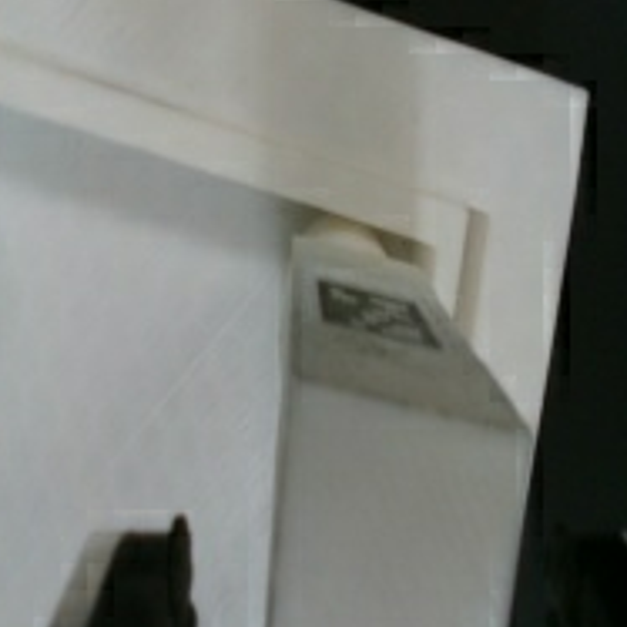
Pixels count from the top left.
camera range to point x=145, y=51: 4.6 in.
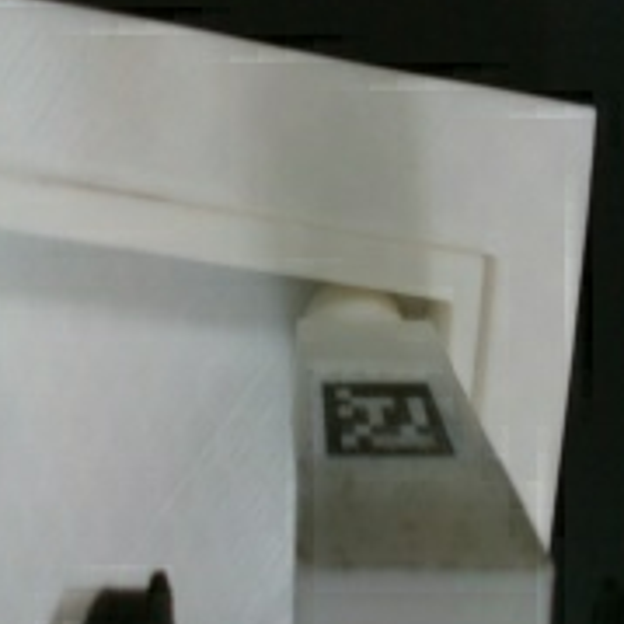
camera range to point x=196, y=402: 5.9 in.
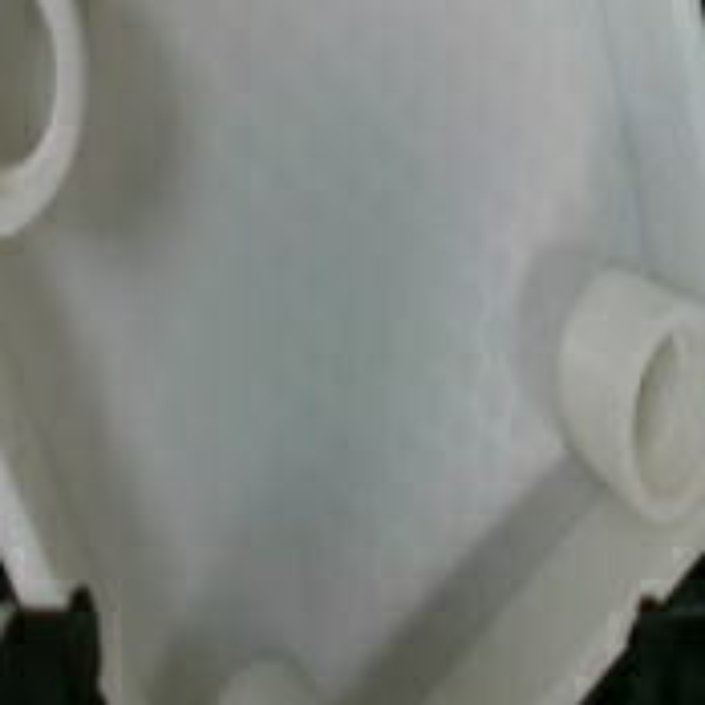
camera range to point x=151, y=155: 5.6 in.
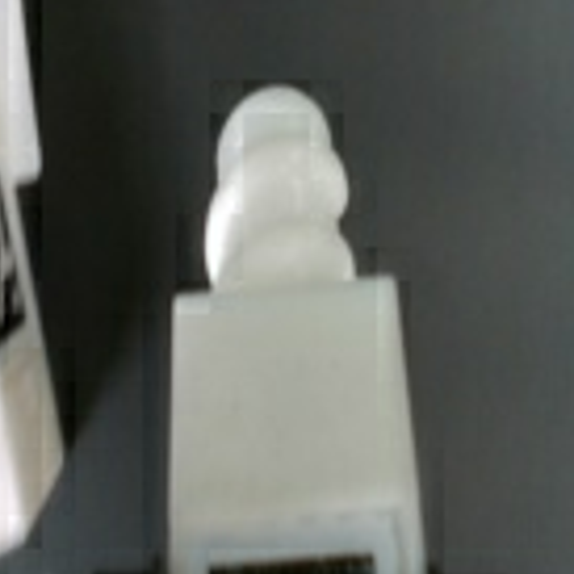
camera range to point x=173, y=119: 6.0 in.
